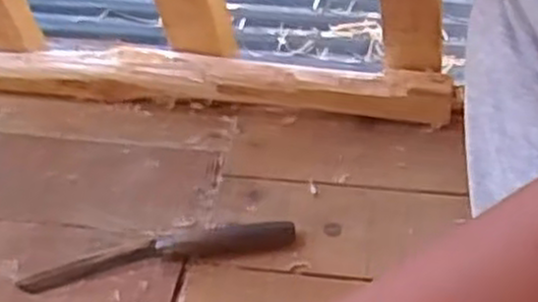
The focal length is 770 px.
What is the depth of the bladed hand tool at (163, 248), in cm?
61.1
